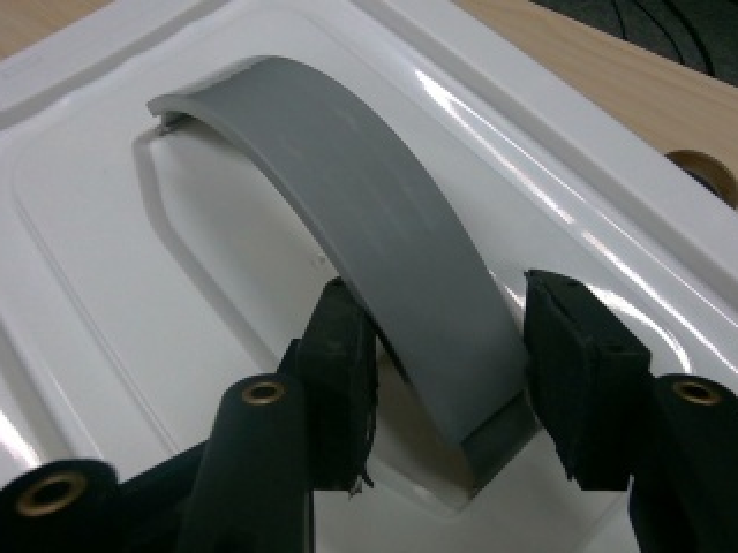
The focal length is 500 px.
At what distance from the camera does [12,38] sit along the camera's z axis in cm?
36.1

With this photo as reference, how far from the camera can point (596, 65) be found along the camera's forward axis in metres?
0.313

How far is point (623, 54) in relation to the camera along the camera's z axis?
316 mm

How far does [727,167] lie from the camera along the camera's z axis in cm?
27.5

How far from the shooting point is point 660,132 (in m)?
0.289

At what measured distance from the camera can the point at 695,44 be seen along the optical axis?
1.130 meters

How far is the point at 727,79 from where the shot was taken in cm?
108.6

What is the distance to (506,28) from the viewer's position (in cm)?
33.3
